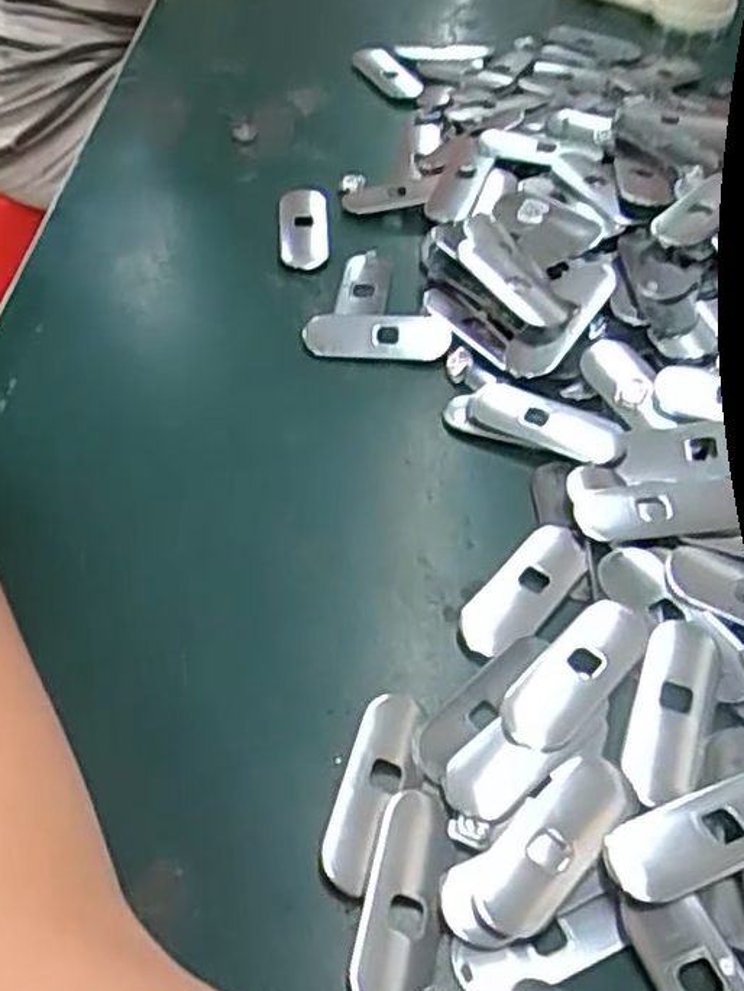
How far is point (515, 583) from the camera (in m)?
0.261
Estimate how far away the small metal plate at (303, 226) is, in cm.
37.1
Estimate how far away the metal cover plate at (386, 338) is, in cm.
33.1
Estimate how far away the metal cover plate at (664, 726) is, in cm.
23.6
